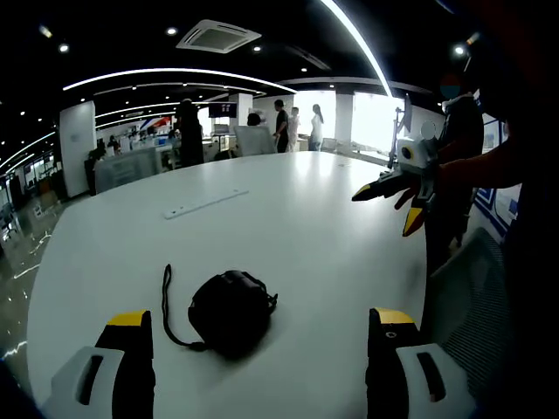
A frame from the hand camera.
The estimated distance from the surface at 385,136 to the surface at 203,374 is 552.9 centimetres.
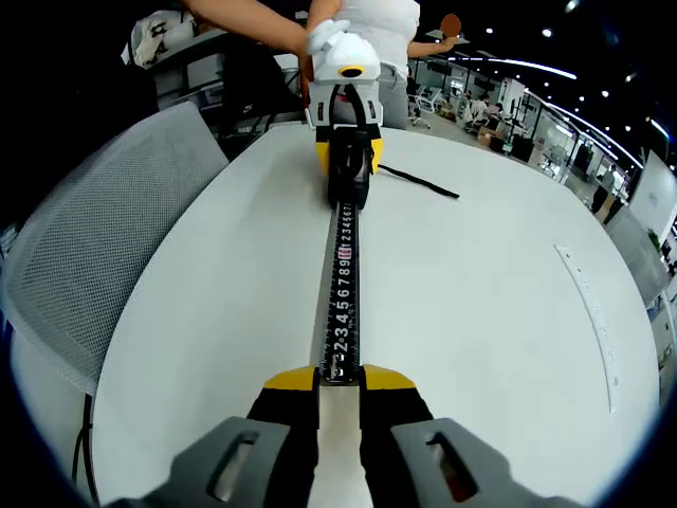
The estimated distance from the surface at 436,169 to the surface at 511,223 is 16.9 centimetres.
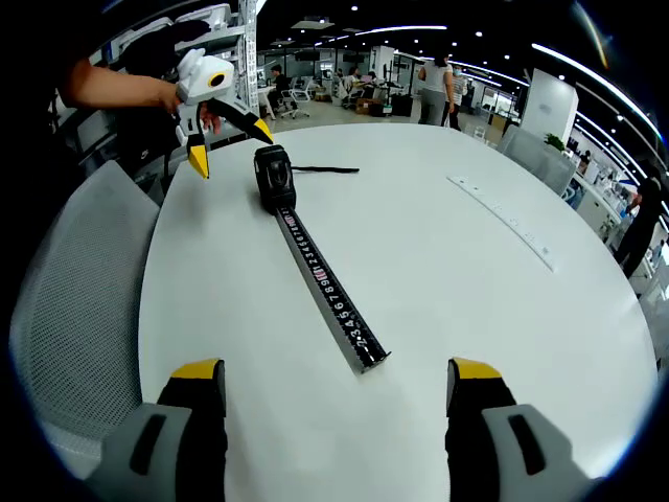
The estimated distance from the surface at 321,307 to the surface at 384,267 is 8.4 centimetres.
